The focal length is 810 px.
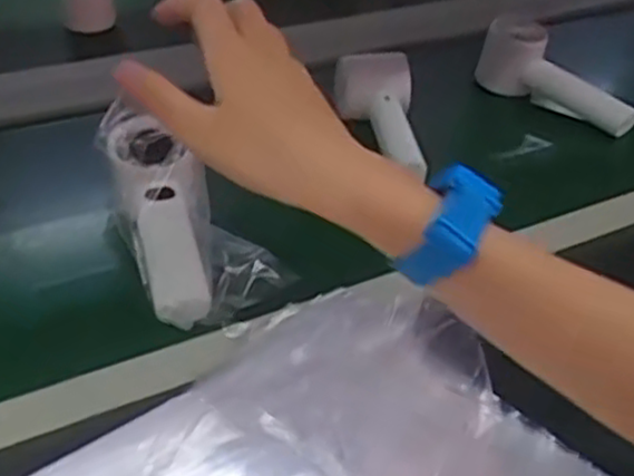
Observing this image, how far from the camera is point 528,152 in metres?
0.750

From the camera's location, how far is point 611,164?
74.7 centimetres

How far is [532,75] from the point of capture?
714 millimetres

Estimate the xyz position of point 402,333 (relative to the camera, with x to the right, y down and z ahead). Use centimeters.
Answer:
(4.9, 5.5, 46.2)

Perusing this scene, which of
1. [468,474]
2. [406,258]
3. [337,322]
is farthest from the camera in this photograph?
[337,322]

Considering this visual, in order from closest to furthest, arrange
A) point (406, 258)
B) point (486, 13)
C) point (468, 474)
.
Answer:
1. point (406, 258)
2. point (468, 474)
3. point (486, 13)

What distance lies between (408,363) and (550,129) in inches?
14.41

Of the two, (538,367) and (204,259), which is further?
(204,259)

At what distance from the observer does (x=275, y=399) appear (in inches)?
16.36

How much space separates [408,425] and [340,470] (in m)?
0.057

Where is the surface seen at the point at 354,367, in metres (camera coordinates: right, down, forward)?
(0.021, 0.071, 0.441)

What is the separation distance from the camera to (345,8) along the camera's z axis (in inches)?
35.85

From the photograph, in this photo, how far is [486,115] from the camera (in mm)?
745

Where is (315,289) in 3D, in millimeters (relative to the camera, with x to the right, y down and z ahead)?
(-1, 33, 511)

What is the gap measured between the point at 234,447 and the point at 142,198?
0.635ft

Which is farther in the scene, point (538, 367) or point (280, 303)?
point (280, 303)

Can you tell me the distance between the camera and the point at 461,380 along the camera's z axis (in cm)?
45.1

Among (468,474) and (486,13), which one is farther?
(486,13)

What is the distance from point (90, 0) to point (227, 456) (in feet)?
1.809

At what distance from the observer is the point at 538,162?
758 mm

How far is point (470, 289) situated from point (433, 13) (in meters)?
0.628

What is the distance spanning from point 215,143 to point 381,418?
172mm

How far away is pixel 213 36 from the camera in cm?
37.4
